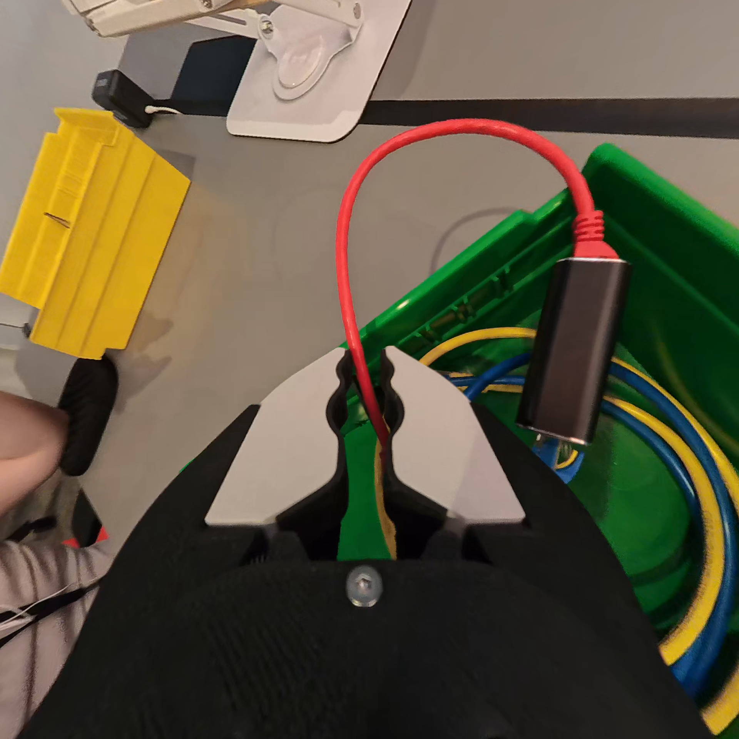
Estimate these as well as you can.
Of point (539, 256) and point (272, 109), the one sitting further away is point (272, 109).
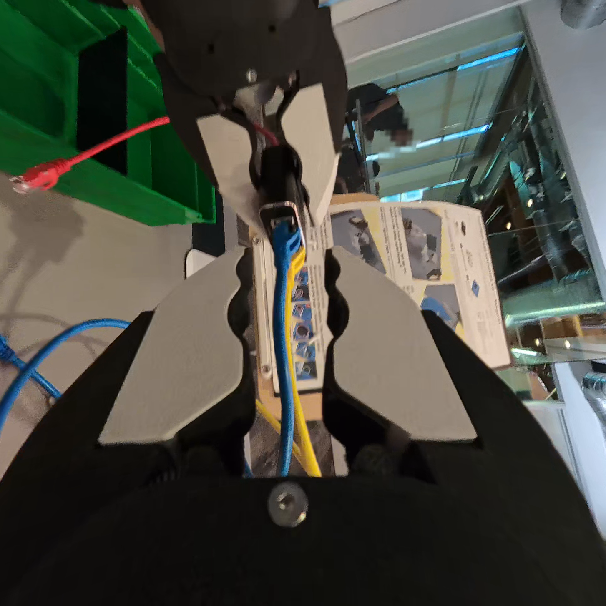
Of point (566, 212) and point (510, 381), the one sitting further away is point (510, 381).
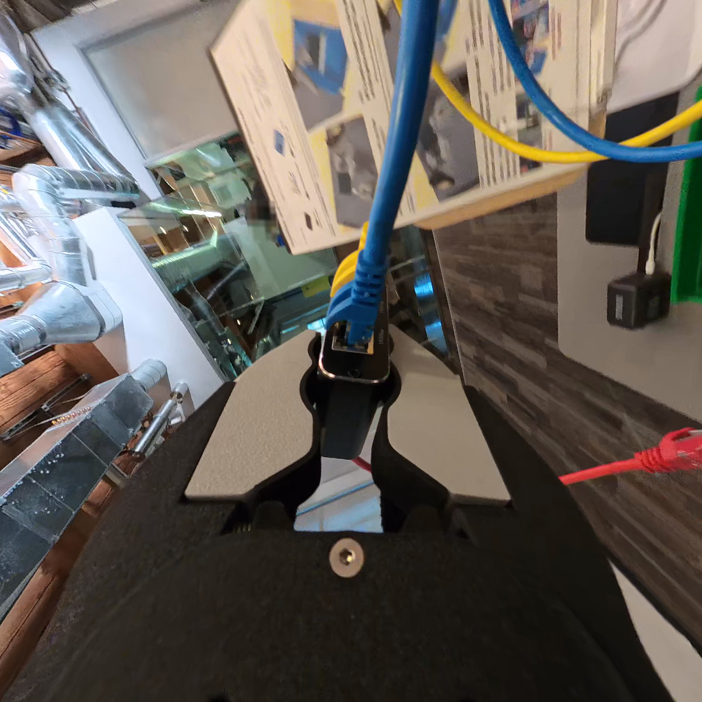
Of point (490, 313) and point (92, 430), the one sitting further away is point (490, 313).
